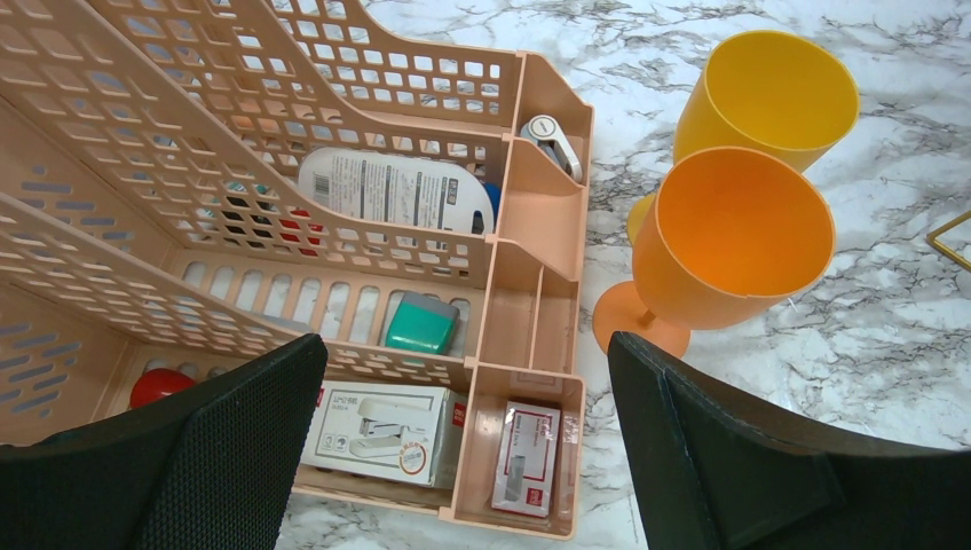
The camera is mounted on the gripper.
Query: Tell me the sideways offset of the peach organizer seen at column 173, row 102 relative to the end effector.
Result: Left by 5.5 in.
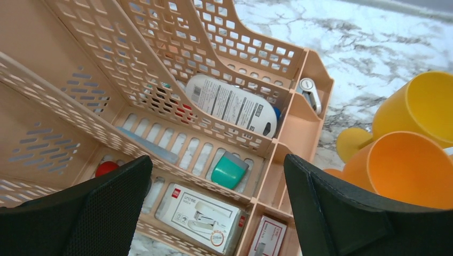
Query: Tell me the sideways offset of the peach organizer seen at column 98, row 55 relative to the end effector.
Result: Left by 5.8 in.
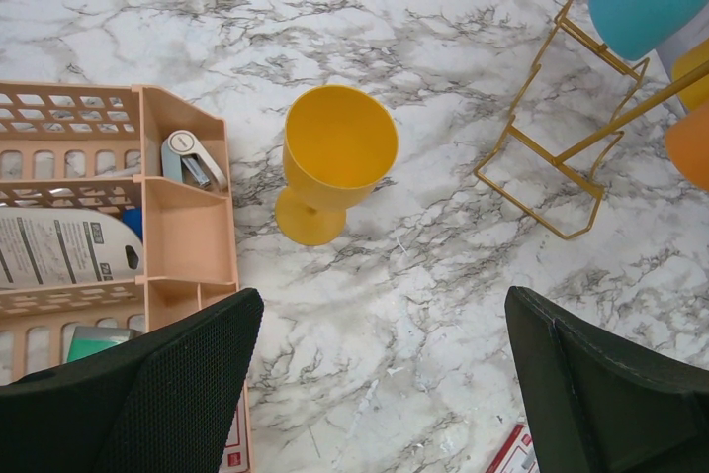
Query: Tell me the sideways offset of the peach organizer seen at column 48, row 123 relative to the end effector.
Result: Left by 12.3 in.
